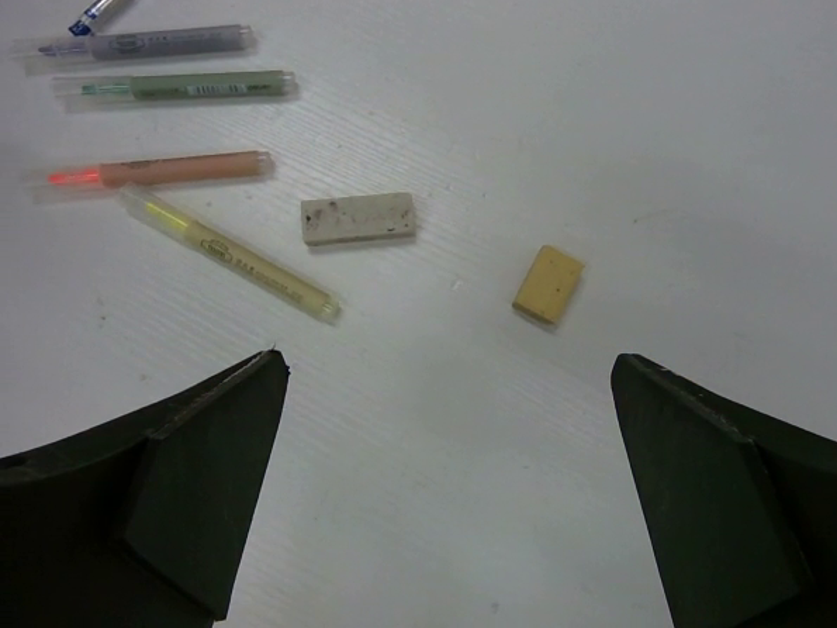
Operator: The green pen at pixel 79,92, left or right of the fingertips, and how much in mm?
Robot: Left: 189 mm
Operator: distance left right from fingers to the yellow highlighter at pixel 148,209 in mm?
Robot: Left: 146 mm
Operator: Tell me whether the beige eraser at pixel 549,286 is left or right of the end effector.
Robot: Right
Operator: The distance from the gripper fingertips to the grey eraser at pixel 383,216 is what in mm?
Robot: Roughly 131 mm
